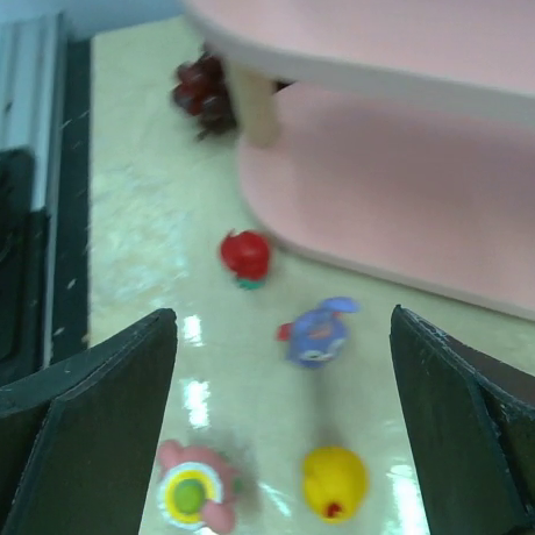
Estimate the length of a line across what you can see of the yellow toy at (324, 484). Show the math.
Actual size ≈ 3.4 cm
Opposite edges: (302, 484), (366, 484)
Apparent size = 366 - 302 = 64 px
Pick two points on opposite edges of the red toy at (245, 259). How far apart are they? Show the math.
Actual size ≈ 3.4 cm
Opposite edges: (221, 259), (271, 259)
Apparent size = 271 - 221 = 50 px
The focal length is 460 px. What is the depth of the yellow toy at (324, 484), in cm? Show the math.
Distance = focal length * actual size / apparent size = 460 * 3.4 / 64 = 24.4 cm
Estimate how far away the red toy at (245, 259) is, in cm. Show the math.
Distance = focal length * actual size / apparent size = 460 * 3.4 / 50 = 31.3 cm
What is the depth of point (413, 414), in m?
0.121
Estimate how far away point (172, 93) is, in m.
0.392
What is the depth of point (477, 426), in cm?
8.1
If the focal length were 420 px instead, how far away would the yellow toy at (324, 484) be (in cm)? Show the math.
Distance = focal length * actual size / apparent size = 420 * 3.4 / 64 = 22.3 cm
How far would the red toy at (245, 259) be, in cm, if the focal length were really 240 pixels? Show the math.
Distance = focal length * actual size / apparent size = 240 * 3.4 / 50 = 16.3 cm
